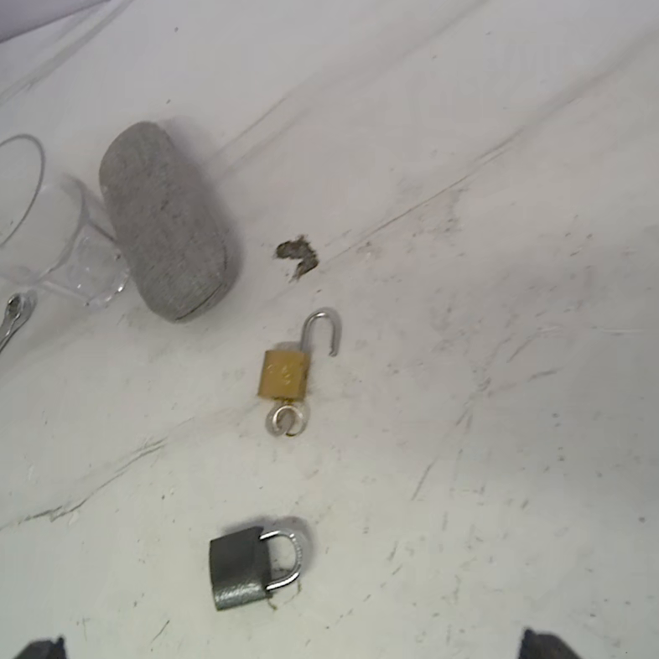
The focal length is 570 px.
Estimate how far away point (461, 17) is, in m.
0.334
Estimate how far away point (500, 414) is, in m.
0.251
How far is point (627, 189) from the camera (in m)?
0.256
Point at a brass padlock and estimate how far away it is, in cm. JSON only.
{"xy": [287, 365], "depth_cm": 29.9}
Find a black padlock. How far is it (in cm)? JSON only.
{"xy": [241, 563], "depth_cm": 27.2}
